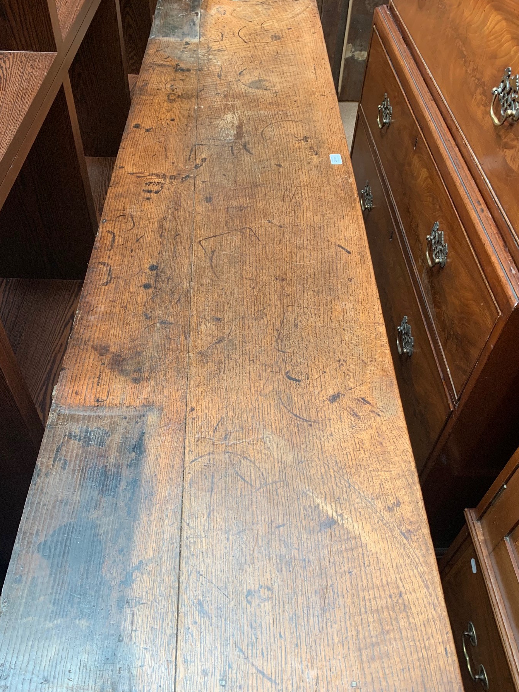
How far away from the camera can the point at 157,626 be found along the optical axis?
59cm

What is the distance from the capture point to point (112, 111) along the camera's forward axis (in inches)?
69.6

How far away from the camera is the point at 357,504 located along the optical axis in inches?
27.1

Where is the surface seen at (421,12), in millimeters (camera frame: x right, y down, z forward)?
(385, -795, 1383)

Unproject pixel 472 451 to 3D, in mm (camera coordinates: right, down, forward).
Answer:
(414, 205, 1106)

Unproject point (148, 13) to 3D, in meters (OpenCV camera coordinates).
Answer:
(-0.38, -1.13, 1.95)

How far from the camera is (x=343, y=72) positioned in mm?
2873

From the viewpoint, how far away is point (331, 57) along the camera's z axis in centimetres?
280

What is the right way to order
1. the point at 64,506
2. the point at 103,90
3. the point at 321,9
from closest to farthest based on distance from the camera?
the point at 64,506 < the point at 103,90 < the point at 321,9

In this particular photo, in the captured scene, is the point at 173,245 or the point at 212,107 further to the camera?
the point at 212,107

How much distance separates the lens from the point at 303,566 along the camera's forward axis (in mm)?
635

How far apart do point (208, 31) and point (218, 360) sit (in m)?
1.17

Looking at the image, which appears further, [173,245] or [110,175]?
[110,175]

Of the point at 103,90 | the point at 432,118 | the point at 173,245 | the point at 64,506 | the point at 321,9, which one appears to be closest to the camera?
the point at 64,506

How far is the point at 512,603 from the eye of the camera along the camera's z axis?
2.91 ft

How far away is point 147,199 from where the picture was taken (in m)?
1.06

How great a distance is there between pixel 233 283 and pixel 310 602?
505mm

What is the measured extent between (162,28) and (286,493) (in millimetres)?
1421

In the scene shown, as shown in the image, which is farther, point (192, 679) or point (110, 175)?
point (110, 175)

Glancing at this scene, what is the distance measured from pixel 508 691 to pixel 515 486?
1.05 ft

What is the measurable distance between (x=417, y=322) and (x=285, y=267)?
0.47 m

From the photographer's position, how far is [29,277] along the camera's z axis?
1429mm

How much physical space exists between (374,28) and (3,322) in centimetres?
131
